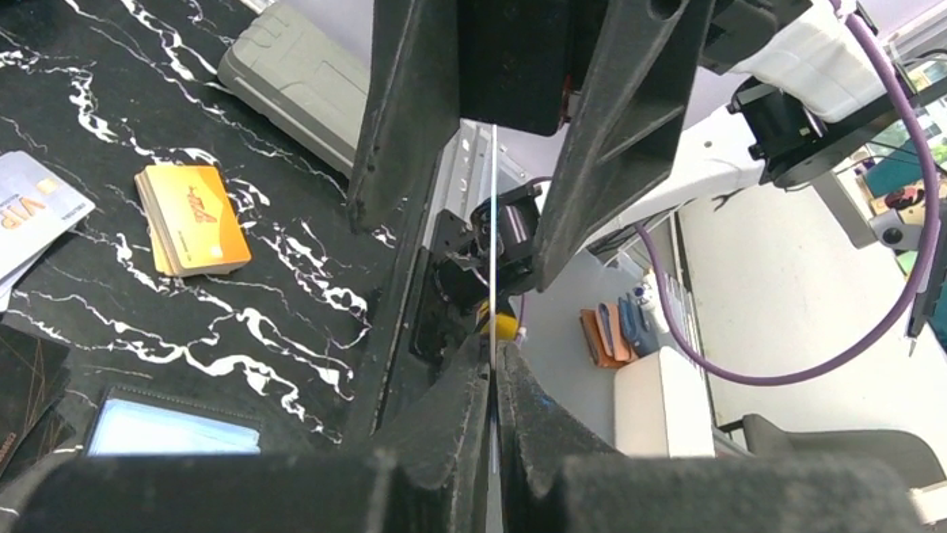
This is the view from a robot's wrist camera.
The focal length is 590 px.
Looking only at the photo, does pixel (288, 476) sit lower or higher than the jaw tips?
Lower
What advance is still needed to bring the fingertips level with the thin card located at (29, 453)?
4.8 cm
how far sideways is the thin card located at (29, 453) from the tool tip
Left: 25.9 cm
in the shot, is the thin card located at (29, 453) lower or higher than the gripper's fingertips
Lower
